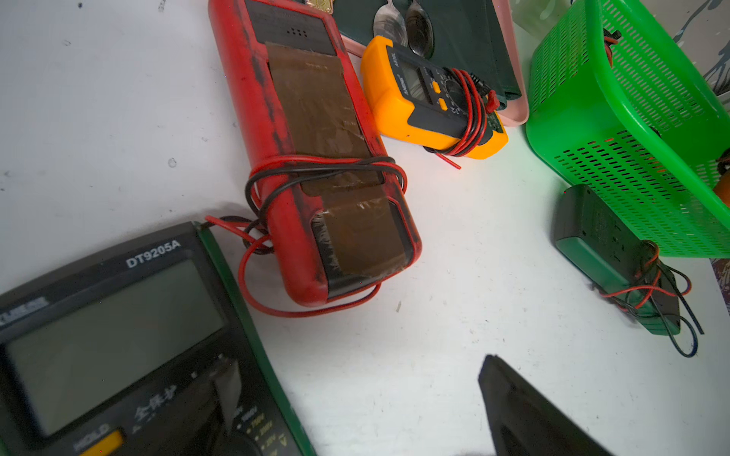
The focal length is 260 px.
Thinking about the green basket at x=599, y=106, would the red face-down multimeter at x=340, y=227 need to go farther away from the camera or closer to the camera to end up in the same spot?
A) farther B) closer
A
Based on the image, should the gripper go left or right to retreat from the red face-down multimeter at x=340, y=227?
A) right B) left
A
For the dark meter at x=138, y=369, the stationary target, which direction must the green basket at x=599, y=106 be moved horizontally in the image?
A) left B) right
A
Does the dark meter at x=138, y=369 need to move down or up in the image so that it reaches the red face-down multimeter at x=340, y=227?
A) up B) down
A
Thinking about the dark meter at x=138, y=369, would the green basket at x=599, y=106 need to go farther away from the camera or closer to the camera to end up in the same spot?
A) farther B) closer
B
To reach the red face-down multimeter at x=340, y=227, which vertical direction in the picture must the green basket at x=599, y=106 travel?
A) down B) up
A
